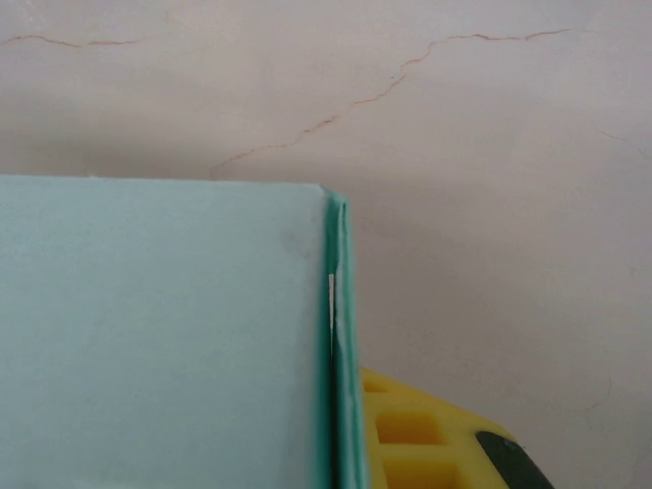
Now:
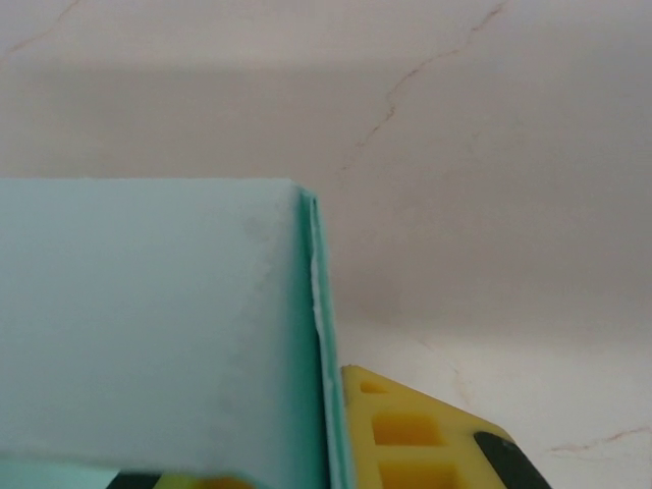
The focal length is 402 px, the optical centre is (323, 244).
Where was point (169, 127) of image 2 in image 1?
[17, 158]
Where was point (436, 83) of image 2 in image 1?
[259, 167]
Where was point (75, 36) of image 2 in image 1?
out of view
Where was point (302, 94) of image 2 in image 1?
[141, 154]
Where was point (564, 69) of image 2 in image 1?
[376, 178]
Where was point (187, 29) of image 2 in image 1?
[73, 86]
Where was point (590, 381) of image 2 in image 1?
out of view
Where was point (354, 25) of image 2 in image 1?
[207, 109]
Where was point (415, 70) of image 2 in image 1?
[244, 154]
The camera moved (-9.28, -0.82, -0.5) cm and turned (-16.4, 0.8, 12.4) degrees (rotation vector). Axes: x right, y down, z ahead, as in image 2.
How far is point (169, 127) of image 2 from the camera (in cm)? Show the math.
In image 1: (17, 158)
Lens distortion: small
Corrected for the turn = (17, 158) rotated by (16.4, -0.8, -12.4) degrees = (-44, 105)
Disparity in x = -44 − 169 = -213 px
Pixels from centre = -44 − 323 = -367 px
Depth = (focal length × move right − pixels from centre × move ahead) / disparity = (402 × (-9.28) − (-367) × (-0.5)) / (-213) = (-3730.56 − 183.5) / (-213) = -3914.06 / (-213) = 18.4 cm
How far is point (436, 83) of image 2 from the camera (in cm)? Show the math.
In image 1: (259, 167)
Lens distortion: small
Corrected for the turn = (259, 167) rotated by (16.4, -0.8, -12.4) degrees = (217, 56)
Disparity in x = 217 − 436 = -219 px
Pixels from centre = 217 − 323 = -106 px
Depth = (focal length × move right − pixels from centre × move ahead) / disparity = (402 × (-9.28) − (-106) × (-0.5)) / (-219) = (-3730.56 − 53) / (-219) = -3783.56 / (-219) = 17.3 cm
